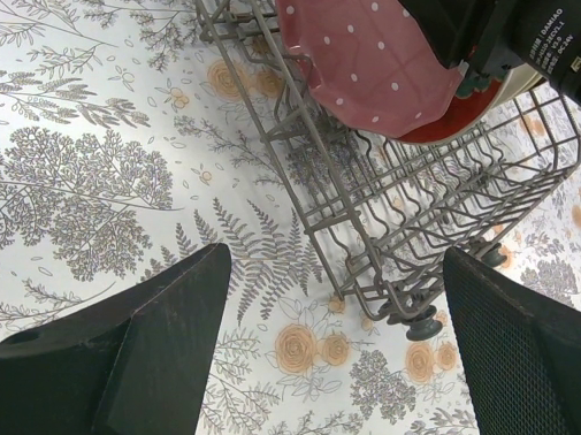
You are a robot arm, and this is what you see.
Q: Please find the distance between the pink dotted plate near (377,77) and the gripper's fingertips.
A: 0.250 meters
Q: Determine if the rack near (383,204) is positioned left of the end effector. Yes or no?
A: no
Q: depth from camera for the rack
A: 0.471 meters
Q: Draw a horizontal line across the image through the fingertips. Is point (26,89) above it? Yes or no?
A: yes
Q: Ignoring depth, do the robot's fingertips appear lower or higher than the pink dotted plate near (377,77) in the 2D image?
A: lower
